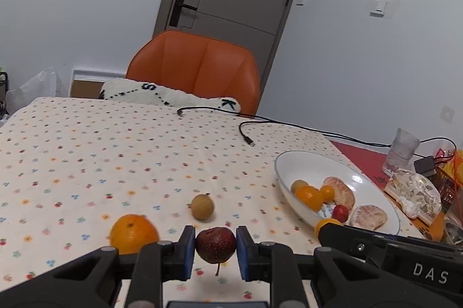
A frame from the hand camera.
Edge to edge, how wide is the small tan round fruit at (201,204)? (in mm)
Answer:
24mm
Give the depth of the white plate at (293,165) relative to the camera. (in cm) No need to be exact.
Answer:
38cm
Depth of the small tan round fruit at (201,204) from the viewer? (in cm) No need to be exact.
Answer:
26cm
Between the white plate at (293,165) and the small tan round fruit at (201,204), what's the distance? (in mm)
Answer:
185mm
